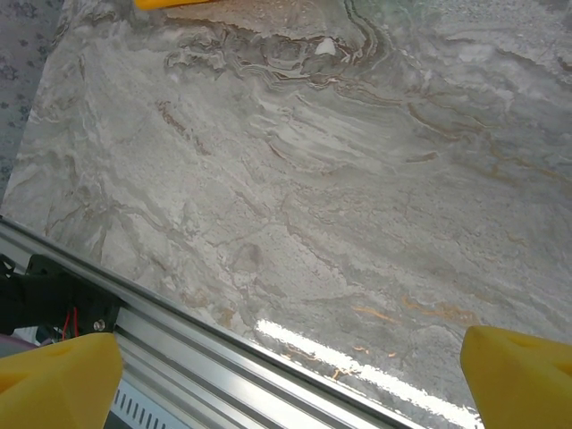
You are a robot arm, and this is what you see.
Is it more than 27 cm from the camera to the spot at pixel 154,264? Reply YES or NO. YES
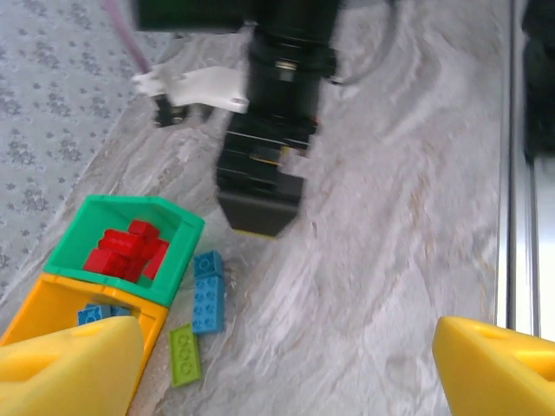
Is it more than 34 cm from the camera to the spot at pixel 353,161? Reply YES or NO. YES
